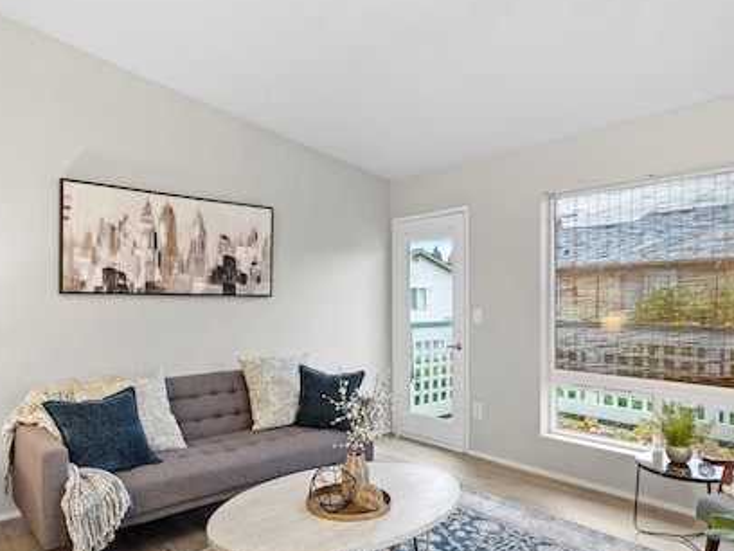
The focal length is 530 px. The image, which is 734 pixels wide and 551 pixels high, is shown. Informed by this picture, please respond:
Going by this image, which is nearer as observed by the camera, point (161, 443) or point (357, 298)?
point (161, 443)

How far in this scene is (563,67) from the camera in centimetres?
303

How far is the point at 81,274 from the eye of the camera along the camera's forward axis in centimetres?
325

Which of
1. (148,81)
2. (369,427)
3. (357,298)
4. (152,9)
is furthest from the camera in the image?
(357,298)

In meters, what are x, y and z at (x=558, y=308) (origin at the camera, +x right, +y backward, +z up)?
(1.41, -3.98, -0.25)

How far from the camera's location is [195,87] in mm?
3683

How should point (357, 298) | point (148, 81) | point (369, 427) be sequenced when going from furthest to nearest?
point (357, 298) > point (148, 81) > point (369, 427)

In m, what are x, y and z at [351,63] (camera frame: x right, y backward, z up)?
(-0.10, -3.22, 1.25)

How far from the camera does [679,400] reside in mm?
3355

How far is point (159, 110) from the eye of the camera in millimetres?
3666

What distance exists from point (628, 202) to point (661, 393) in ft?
4.16

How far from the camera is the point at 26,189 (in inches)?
122

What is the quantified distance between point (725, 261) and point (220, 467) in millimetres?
3148

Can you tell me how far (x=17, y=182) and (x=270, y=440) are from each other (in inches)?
84.8

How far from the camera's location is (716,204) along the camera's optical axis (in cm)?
328

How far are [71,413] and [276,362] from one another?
1440mm

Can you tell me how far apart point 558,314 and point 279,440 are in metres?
2.21

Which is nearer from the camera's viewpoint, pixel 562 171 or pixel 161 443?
pixel 161 443

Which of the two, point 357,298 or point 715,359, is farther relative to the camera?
point 357,298

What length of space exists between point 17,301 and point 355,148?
8.89 feet

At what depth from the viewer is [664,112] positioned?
3398mm

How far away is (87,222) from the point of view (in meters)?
3.28

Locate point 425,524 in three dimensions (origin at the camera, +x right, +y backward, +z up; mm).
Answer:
(219, -1993, -950)
